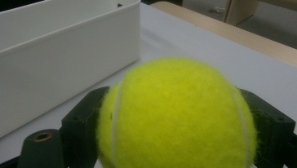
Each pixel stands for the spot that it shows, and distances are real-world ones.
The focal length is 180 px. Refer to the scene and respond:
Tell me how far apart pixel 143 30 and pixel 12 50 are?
25.0 centimetres

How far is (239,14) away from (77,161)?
196.2 cm

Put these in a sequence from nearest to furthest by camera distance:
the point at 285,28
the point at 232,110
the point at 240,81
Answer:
the point at 232,110 → the point at 240,81 → the point at 285,28

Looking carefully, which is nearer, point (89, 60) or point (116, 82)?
point (89, 60)

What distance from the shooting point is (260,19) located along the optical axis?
1.823 m

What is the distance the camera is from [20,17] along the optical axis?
226 mm

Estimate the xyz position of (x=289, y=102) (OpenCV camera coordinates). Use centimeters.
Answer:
(18.5, 2.4, 22.7)

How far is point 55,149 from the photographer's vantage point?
0.055 m

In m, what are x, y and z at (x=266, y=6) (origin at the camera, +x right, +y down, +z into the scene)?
(1.375, -0.900, 2.025)

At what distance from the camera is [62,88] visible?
217 millimetres

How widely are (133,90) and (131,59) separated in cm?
21.7

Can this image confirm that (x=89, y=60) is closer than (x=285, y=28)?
Yes

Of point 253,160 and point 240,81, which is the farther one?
point 240,81

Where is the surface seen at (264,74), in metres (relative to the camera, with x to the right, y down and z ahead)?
(0.179, -0.014, 0.266)

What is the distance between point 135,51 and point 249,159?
230 mm

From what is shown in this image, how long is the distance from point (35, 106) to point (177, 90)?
20.2 cm

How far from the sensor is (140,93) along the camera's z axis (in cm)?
6.2

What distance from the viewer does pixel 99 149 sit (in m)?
0.069

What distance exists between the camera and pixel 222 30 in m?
0.410

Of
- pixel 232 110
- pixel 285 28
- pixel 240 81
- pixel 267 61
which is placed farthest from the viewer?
pixel 285 28

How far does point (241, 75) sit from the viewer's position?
0.267 metres

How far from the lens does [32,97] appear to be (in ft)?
0.646

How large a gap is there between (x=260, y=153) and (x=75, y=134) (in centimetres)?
7.2
